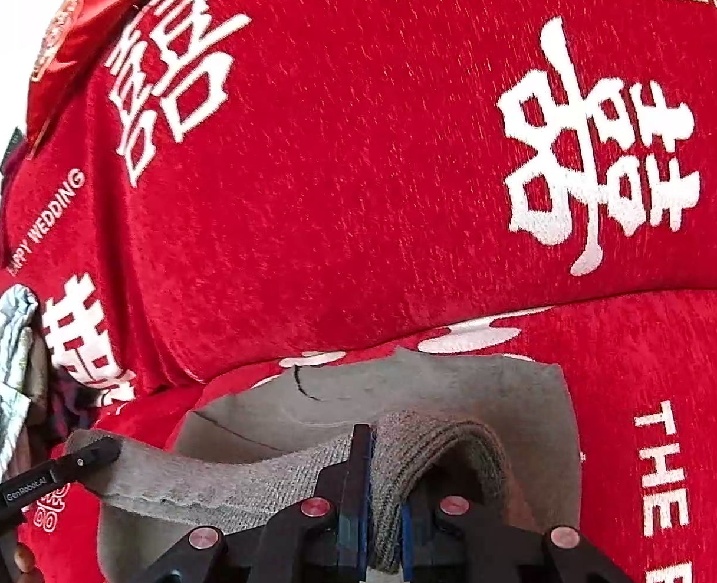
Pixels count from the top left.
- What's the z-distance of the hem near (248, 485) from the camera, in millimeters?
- 162mm
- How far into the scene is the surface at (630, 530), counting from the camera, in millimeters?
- 135mm
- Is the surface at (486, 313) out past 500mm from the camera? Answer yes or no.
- No
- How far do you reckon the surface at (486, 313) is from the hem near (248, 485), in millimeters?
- 265mm
